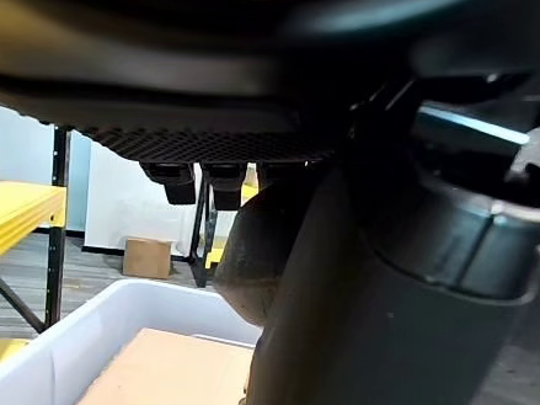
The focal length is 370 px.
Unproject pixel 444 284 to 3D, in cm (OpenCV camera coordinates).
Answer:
(2.3, 1.1, 5.0)

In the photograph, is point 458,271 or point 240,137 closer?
point 458,271

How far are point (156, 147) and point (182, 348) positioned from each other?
1.978ft

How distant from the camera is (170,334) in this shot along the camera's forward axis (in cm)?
64.3

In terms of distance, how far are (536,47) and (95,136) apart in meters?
0.071

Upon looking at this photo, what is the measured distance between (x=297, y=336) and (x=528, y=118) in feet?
0.160

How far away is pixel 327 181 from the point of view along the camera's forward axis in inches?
2.55

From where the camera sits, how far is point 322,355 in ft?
0.196

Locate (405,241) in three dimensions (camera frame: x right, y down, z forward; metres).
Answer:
(0.018, 0.006, 0.052)

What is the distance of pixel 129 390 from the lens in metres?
0.493

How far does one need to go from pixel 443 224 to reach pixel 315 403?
0.120 ft

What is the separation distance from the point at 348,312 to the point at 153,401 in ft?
1.722

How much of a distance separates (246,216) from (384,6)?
7.7 centimetres

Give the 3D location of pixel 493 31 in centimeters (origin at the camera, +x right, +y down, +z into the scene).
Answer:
(2.6, -2.0, 4.7)

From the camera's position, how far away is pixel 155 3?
45mm

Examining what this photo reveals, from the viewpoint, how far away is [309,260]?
0.064 m

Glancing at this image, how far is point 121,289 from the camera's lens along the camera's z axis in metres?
0.642

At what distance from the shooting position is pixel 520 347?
0.081 metres

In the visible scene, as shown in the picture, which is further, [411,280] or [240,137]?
[240,137]

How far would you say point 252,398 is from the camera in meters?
0.079
